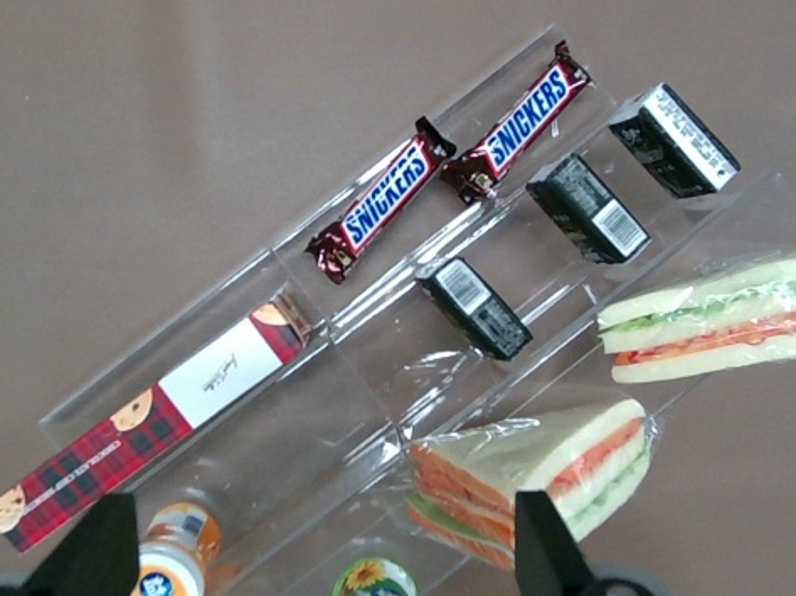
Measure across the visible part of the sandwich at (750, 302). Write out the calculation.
Real size ~ 5.0 cm
Opposite edges: (745, 265), (760, 362)
Size in pixels = sqrt((760 - 745)**2 + (362 - 265)**2) = 98 px
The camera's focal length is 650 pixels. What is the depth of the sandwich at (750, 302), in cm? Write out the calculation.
Distance from the camera = focal length * real size / size in pixels = 650 * 5.0 / 98 = 33.2 cm
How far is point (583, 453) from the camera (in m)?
0.336
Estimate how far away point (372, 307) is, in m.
0.536
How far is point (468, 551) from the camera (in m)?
0.328
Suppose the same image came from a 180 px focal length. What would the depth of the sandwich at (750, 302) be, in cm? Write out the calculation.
Distance from the camera = focal length * real size / size in pixels = 180 * 5.0 / 98 = 9.2 cm
